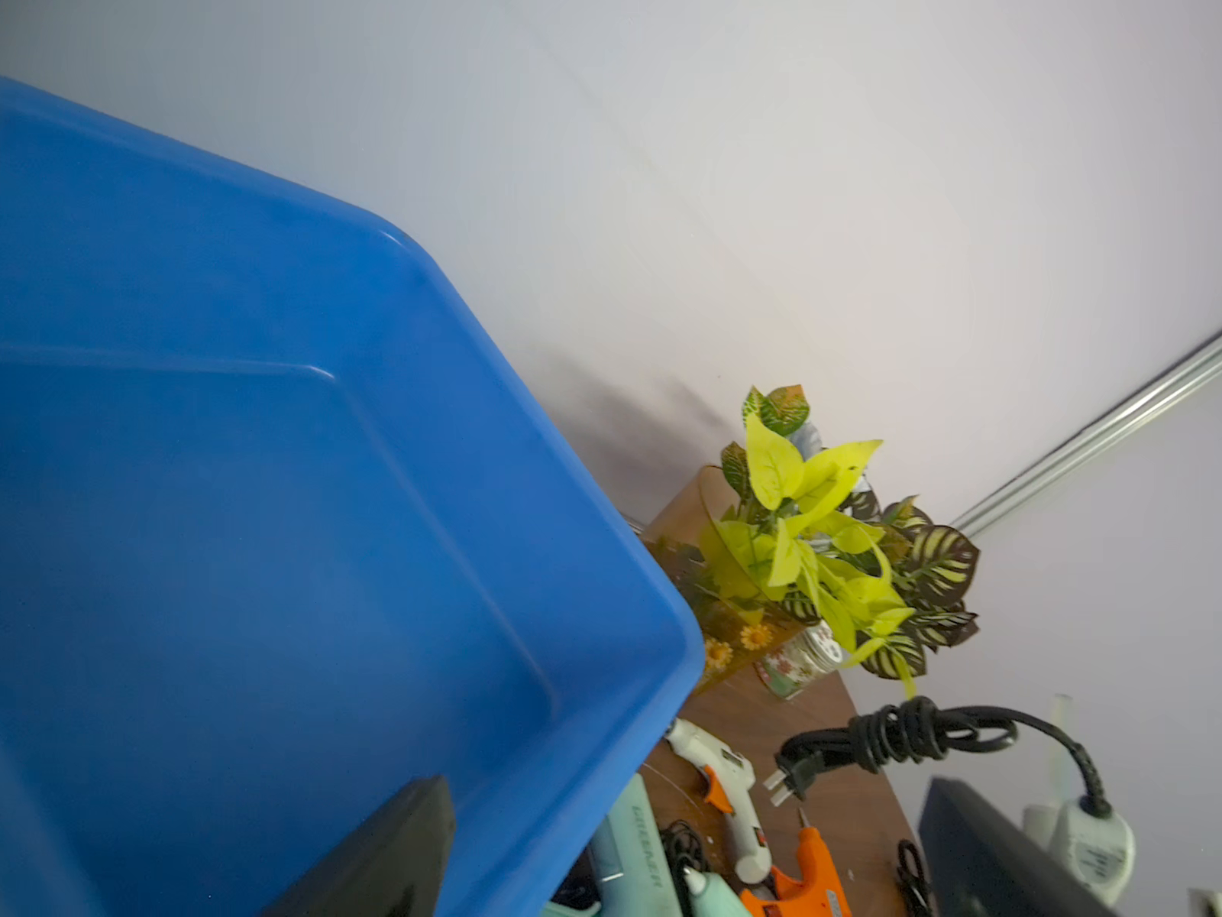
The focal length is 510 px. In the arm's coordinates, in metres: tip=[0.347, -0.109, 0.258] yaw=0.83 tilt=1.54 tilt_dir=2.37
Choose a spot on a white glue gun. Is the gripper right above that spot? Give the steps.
White glue gun: at (699, 746)
Spot straight below the gripper: below the picture
Offset right in the picture ≈ 0.226 m
Offset up in the picture ≈ 0.235 m
Picture right, in the arm's axes = (cos(yaw), sin(yaw)) = (cos(0.83), sin(0.83)) = (0.675, 0.738)
Picture up, in the arm's axes = (-sin(yaw), cos(yaw)) = (-0.738, 0.675)
Move = offset right · picture right + offset up · picture up = 0.226 · (0.675, 0.738) + 0.235 · (-0.738, 0.675) = (-0.021, 0.325) m
Goal = tip + move = (0.347, -0.109) + (-0.021, 0.325) = (0.326, 0.216) m
Distance to move = √((-0.021)² + 0.325²) = 0.326 m
Lined up (within 0.02 m)? 0.326 ≥ 0.02, so no
